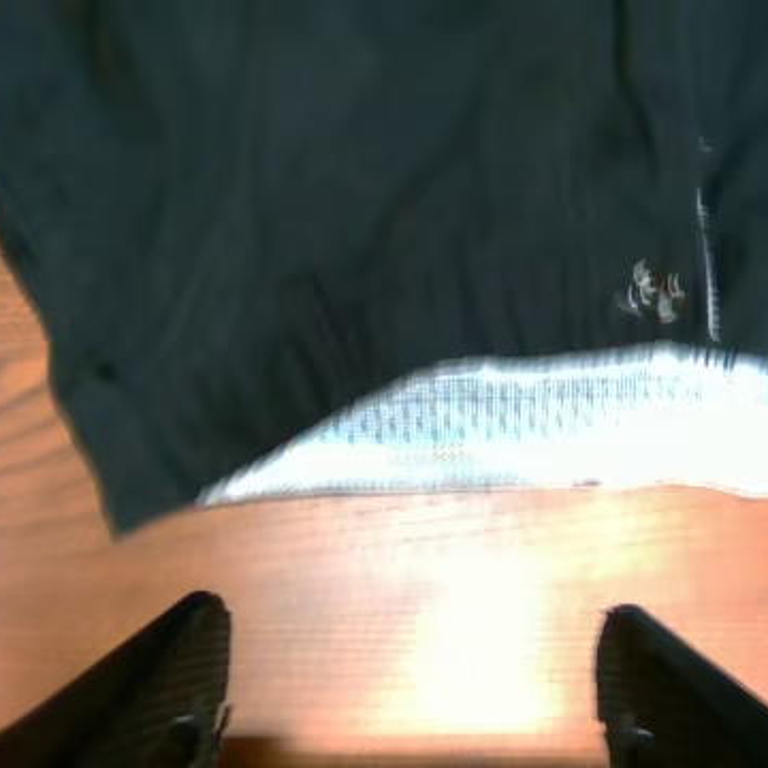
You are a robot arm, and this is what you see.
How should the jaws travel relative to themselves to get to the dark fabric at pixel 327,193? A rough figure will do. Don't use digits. Three centimetres left; three centimetres up; sixteen centimetres forward
